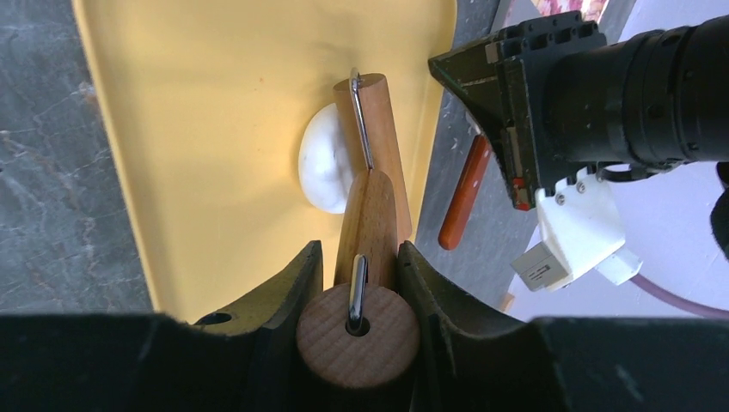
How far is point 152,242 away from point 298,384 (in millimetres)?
141

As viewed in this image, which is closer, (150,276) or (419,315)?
(419,315)

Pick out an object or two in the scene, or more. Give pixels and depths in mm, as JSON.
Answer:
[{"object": "wooden rolling pin", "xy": [376, 147], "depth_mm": 202}]

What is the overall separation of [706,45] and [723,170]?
0.072m

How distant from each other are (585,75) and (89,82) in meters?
0.214

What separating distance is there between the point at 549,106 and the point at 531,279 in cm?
10.6

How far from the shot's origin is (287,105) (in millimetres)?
211

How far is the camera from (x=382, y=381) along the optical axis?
0.264ft

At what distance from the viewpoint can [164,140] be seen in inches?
6.84

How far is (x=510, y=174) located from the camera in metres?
0.215

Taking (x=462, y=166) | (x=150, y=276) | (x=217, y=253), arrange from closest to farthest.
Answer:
(x=150, y=276), (x=217, y=253), (x=462, y=166)

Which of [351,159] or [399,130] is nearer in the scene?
[351,159]

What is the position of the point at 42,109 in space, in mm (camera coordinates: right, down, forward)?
(-122, -37, 141)

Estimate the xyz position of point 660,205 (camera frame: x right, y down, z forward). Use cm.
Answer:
(45.7, -0.3, 56.4)

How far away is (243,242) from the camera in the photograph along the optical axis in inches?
9.14

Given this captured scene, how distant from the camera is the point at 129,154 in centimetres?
16.6

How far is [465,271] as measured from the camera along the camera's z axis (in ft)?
1.725

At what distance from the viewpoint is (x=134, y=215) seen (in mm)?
175
